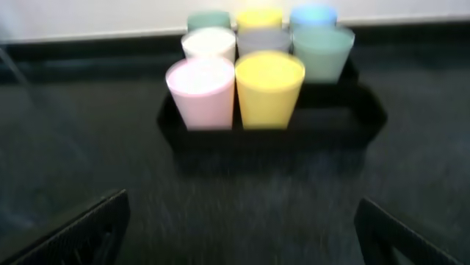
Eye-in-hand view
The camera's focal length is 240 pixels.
Query: camera to the pale pink cup @ (201, 76) distance pls
(Unit: m) A rough figure will do. Tell me briefly.
Result: Close to 0.28 m.
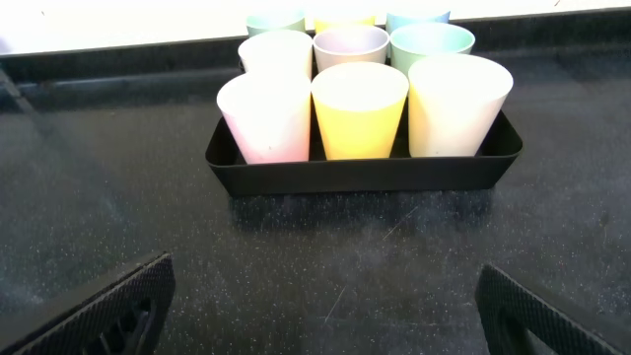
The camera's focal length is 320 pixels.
Query: camera to the white cup @ (460, 84) distance pls
(Unit: m) A rough figure will do. Tell me briefly.
Result: Close to 0.27 m.
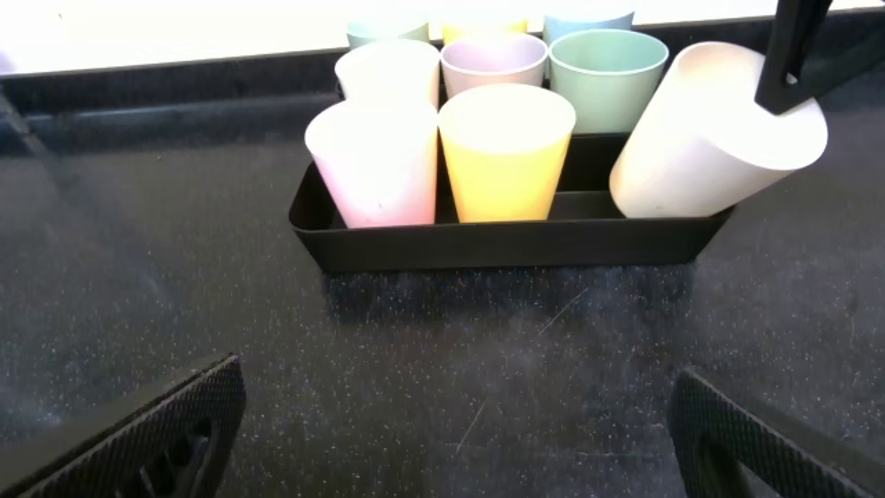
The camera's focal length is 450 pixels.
Query: camera to the black rectangular tray distance pls
(Unit: m) A rough figure will do. Tell me briefly.
Result: Close to 0.26 m.
